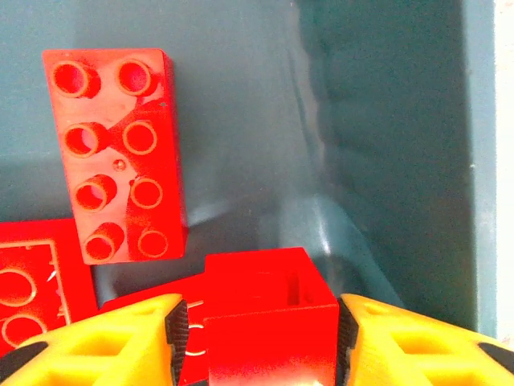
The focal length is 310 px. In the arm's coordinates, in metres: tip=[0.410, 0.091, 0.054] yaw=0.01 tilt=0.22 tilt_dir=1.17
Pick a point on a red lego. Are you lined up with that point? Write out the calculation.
Red lego: pixel (113, 100)
Spot straight below the gripper: (261, 308)
Offset right in the picture ≈ -0.040 m
Offset up in the picture ≈ 0.059 m
Picture right, in the arm's axes = (cos(yaw), sin(yaw)) = (cos(0.01), sin(0.01)) = (1.000, 0.010)
Picture up, in the arm's axes = (-sin(yaw), cos(yaw)) = (-0.010, 1.000)
Move = offset right × picture right + offset up × picture up = -0.040 × (1.000, 0.010) + 0.059 × (-0.010, 1.000) = (-0.041, 0.059) m
Goal = tip + move = (0.410, 0.091) + (-0.041, 0.059) = (0.369, 0.150) m
Distance to move = √((-0.041)² + 0.059²) = 0.072 m
Lined up (within 0.02 m)? 0.072 ≥ 0.02, so no
